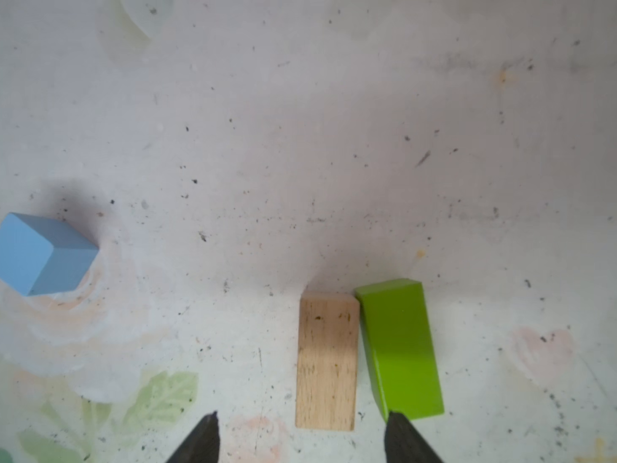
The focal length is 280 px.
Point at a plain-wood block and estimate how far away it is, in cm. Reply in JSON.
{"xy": [328, 311], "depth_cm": 13.8}
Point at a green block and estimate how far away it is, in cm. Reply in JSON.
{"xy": [401, 364], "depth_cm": 13.7}
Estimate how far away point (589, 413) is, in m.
0.16
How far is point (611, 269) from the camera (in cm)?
15.8
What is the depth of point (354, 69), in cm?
16.1
